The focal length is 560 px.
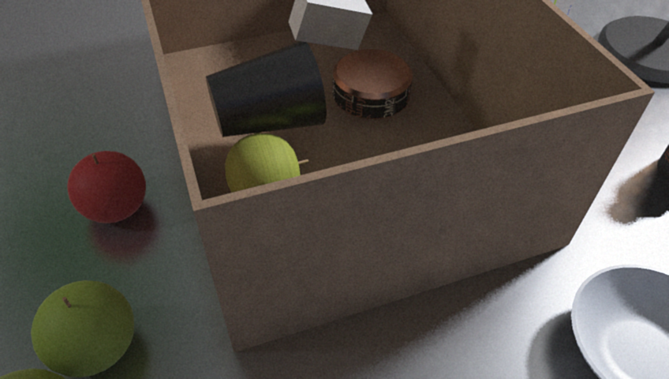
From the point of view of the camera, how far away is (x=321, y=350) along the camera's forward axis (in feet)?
1.384

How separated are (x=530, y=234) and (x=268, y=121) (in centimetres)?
23.6

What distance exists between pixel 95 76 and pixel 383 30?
0.350 m

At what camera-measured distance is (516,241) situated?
0.448 meters

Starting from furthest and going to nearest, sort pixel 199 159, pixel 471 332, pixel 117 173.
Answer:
pixel 199 159, pixel 117 173, pixel 471 332

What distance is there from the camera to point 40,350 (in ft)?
1.216

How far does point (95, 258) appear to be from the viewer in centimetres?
47.4

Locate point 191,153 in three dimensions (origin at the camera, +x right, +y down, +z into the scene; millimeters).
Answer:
(-143, -36, 554)

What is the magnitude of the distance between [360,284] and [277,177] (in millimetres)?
116

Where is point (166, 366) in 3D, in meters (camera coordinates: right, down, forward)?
(-0.125, 0.131, 0.412)

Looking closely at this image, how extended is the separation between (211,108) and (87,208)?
185 mm

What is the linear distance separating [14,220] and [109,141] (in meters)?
0.118

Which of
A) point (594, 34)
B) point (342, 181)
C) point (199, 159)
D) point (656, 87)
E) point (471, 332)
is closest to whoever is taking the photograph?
point (342, 181)

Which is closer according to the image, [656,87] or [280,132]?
[280,132]

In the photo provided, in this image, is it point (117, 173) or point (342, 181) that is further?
point (117, 173)

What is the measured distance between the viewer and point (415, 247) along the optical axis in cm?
39.9

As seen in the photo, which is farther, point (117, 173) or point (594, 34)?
point (594, 34)

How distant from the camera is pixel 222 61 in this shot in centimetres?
65.4

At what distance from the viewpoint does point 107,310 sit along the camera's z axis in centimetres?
38.1

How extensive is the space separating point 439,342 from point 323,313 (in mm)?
92

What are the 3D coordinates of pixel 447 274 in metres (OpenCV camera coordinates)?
(0.091, 0.068, 0.448)

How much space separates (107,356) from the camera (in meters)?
0.380

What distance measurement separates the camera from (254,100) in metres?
0.461
